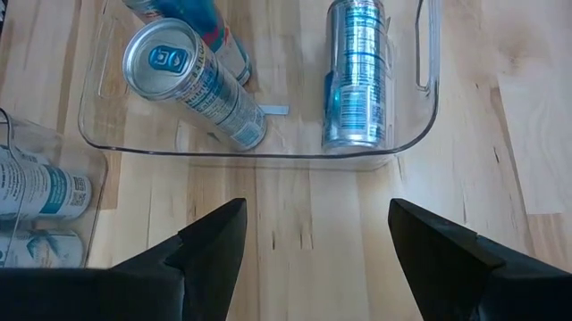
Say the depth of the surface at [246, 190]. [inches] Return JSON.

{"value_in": 11.5}

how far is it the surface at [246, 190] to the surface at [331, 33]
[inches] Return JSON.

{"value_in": 6.6}

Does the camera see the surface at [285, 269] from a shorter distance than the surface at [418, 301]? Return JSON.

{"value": false}

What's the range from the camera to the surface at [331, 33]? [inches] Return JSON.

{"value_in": 10.1}

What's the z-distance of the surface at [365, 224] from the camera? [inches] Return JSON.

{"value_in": 10.2}

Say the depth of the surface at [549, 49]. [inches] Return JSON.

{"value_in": 10.1}

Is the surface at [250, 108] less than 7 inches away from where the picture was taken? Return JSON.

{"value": false}

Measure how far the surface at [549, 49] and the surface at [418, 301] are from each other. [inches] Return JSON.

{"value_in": 11.5}

